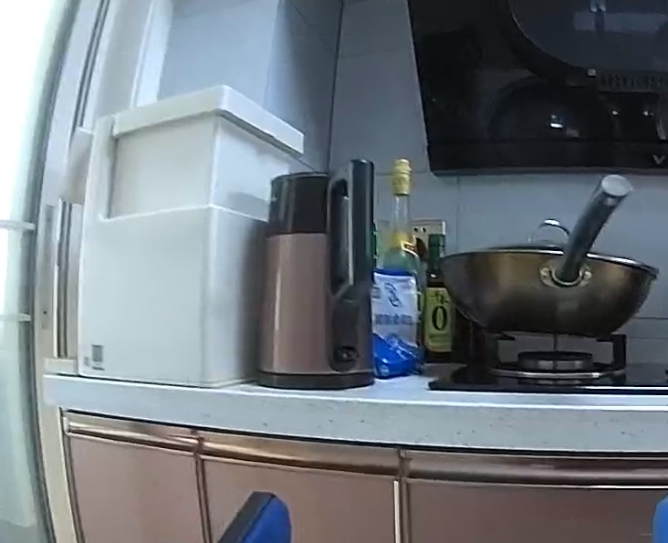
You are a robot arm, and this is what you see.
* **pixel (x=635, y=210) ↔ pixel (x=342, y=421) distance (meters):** 0.761
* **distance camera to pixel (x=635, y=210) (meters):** 0.978
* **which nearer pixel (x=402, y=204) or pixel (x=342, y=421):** pixel (x=342, y=421)
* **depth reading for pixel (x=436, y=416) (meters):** 0.527
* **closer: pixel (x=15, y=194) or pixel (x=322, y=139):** pixel (x=15, y=194)
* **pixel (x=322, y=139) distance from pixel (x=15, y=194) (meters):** 0.649
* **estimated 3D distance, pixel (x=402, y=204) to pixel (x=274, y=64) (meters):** 0.358
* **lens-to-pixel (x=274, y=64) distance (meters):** 0.979
